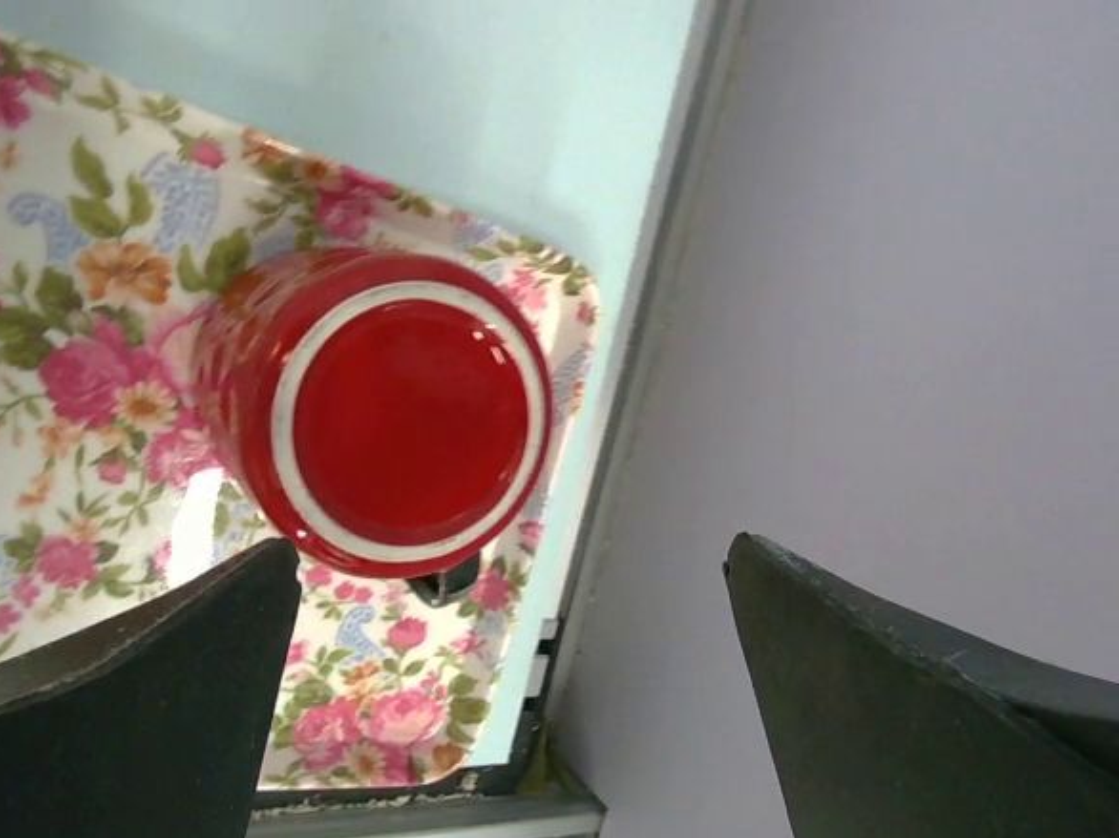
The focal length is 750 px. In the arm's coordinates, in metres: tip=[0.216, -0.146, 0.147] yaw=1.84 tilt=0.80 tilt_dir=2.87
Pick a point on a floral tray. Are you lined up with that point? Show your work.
Floral tray: pixel (77, 209)
Where the gripper would land if lowered straight down: (434, 498)
Gap right in the image ~ -0.073 m
Gap up in the image ~ 0.074 m
Image right, in the arm's axes = (cos(yaw), sin(yaw)) = (cos(1.84), sin(1.84)) = (-0.266, 0.964)
Image up, in the arm's axes = (-sin(yaw), cos(yaw)) = (-0.964, -0.266)
Move = gap right * image right + gap up * image up = -0.073 * (-0.266, 0.964) + 0.074 * (-0.964, -0.266) = (-0.052, -0.090) m
Target = tip + move = (0.216, -0.146) + (-0.052, -0.090) = (0.164, -0.236) m
Distance to move = sqrt((-0.052)**2 + (-0.090)**2) = 0.104 m
Lined up (within 0.02 m)? 0.104 >= 0.02, so no
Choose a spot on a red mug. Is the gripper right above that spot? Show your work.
Red mug: pixel (375, 382)
Where the gripper would land if lowered straight down: (434, 498)
Gap right in the image ~ -0.014 m
Gap up in the image ~ 0.030 m
Image right, in the arm's axes = (cos(yaw), sin(yaw)) = (cos(1.84), sin(1.84)) = (-0.266, 0.964)
Image up, in the arm's axes = (-sin(yaw), cos(yaw)) = (-0.964, -0.266)
Move = gap right * image right + gap up * image up = -0.014 * (-0.266, 0.964) + 0.030 * (-0.964, -0.266) = (-0.025, -0.021) m
Target = tip + move = (0.216, -0.146) + (-0.025, -0.021) = (0.191, -0.167) m
Distance to move = sqrt((-0.025)**2 + (-0.021)**2) = 0.033 m
Lined up (within 0.02 m)? 0.033 >= 0.02, so no
